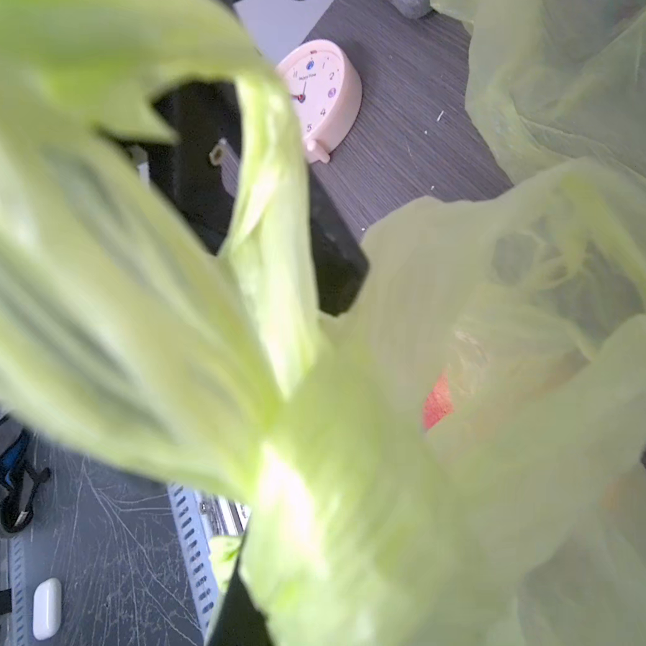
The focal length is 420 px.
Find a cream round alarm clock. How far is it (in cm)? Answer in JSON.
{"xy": [319, 75], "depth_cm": 45.3}
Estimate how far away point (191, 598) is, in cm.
42.0
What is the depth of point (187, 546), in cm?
44.1
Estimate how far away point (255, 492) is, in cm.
7.2
